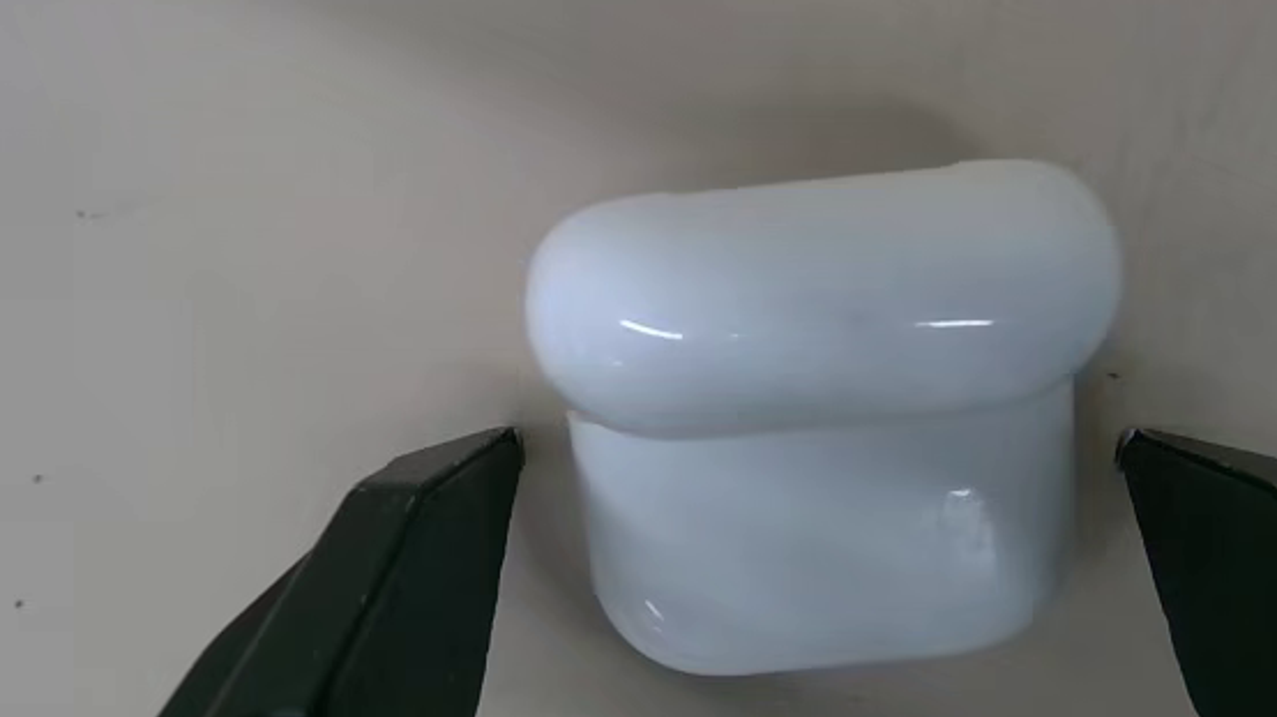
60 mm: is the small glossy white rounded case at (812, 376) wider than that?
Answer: no
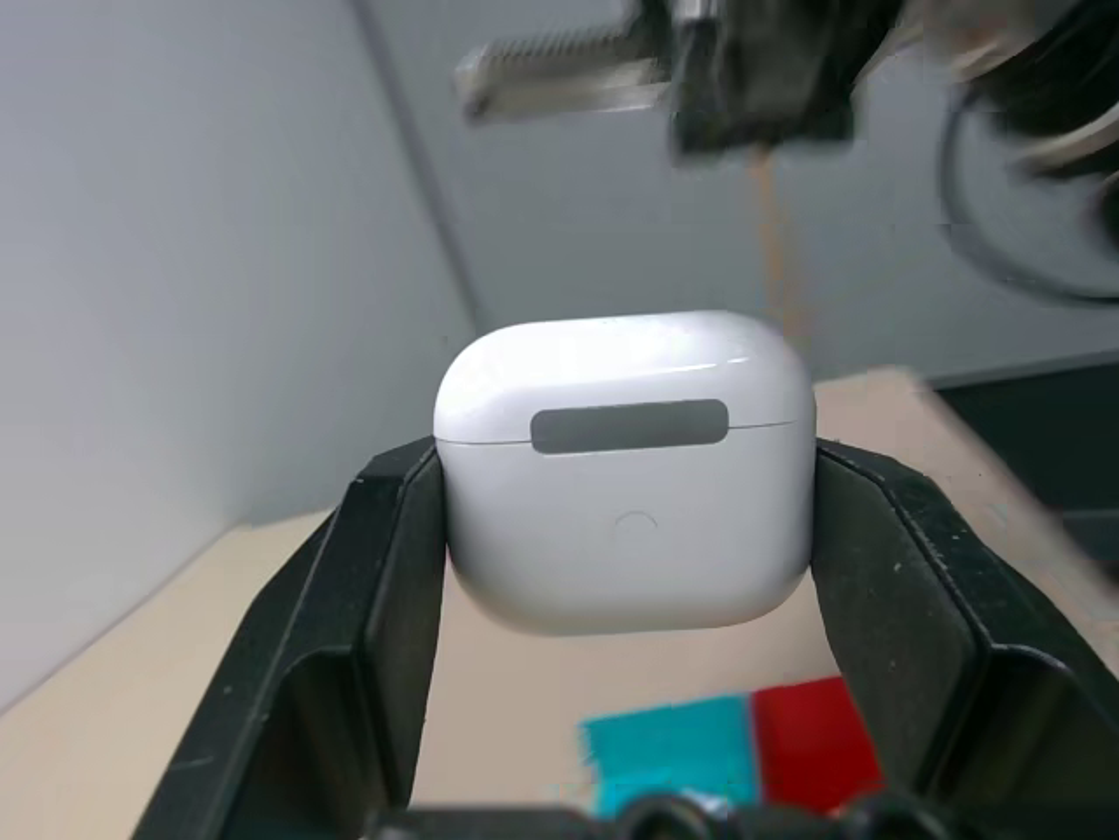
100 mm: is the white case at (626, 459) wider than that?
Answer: no
